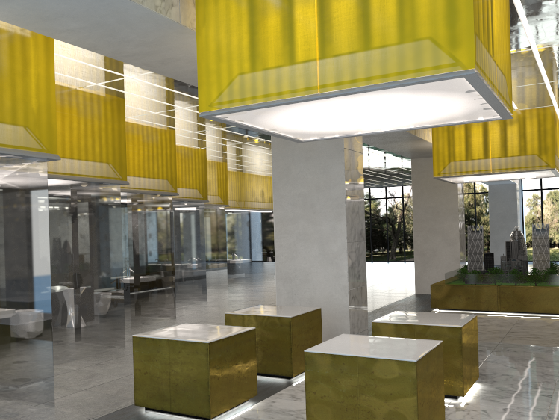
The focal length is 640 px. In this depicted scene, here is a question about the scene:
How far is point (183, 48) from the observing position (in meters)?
9.45

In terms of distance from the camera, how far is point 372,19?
7.40 metres

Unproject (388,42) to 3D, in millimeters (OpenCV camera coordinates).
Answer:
(1084, -1751, 7333)

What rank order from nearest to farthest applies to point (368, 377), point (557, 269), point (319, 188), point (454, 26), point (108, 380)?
point (454, 26)
point (368, 377)
point (108, 380)
point (319, 188)
point (557, 269)

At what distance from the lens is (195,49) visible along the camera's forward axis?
31.4ft

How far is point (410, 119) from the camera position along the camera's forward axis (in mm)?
9747

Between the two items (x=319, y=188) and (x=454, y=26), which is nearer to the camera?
(x=454, y=26)

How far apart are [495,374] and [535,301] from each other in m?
8.87

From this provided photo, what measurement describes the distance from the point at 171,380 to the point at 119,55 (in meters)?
4.87

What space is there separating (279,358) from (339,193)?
4.30m

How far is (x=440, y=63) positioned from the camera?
23.4 ft

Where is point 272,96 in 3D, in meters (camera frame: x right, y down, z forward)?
(-0.09, -1.34, 7.81)

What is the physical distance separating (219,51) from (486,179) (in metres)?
17.2

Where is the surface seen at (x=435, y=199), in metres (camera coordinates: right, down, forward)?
(5.81, -0.35, 27.47)

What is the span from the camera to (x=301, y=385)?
11251mm

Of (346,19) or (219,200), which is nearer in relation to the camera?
(346,19)

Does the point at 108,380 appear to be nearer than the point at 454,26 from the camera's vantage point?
No

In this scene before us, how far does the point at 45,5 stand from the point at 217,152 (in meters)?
18.9

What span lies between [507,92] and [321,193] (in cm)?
552

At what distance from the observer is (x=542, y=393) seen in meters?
11.3

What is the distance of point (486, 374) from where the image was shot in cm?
1259

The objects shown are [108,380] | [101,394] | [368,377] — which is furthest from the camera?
[108,380]

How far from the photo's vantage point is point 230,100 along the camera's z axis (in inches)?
316
